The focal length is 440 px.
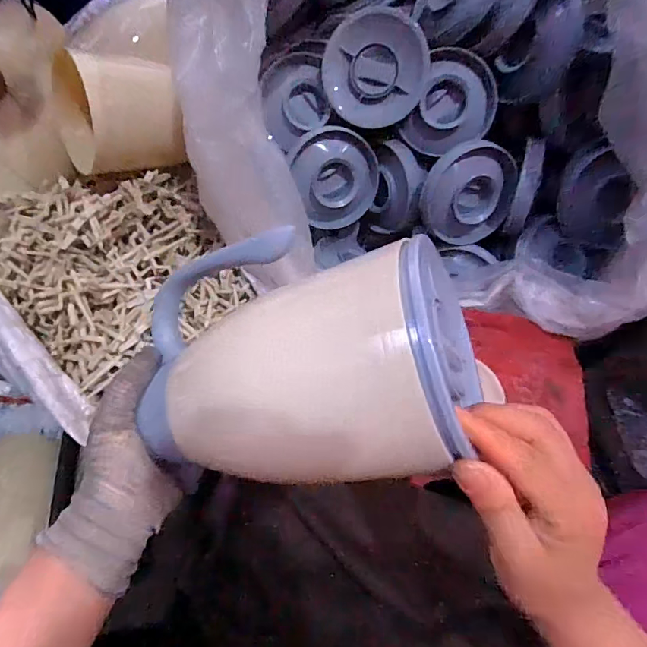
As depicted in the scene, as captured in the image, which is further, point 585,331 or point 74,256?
point 74,256

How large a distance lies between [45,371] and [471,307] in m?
0.520

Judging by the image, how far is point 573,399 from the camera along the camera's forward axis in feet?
1.681

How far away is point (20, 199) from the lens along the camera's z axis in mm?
602

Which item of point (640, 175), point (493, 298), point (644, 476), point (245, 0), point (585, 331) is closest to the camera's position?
point (245, 0)

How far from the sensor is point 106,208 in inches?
22.67

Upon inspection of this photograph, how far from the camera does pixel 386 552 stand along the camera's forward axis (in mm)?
413

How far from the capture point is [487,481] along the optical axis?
0.730ft

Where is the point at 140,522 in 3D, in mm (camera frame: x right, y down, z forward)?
(-126, 137, 305)

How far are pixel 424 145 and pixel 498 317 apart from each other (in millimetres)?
262

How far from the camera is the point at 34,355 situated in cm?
50.4

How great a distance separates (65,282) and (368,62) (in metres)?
0.485

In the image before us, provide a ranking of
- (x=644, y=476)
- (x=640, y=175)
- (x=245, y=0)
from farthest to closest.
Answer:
(x=644, y=476), (x=640, y=175), (x=245, y=0)

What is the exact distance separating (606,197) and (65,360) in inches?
29.43

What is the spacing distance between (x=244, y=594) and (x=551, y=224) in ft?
1.949

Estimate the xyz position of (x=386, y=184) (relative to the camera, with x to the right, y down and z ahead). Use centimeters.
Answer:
(9.3, -20.6, 64.4)

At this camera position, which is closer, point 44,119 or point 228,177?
point 228,177

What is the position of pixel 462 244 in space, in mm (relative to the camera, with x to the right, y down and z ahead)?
(197, -113, 618)

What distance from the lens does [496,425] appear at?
0.772ft

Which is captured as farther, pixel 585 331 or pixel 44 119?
pixel 44 119

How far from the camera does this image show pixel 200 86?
0.425 metres

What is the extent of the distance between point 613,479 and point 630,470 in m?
0.039

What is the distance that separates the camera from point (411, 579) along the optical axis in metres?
0.402
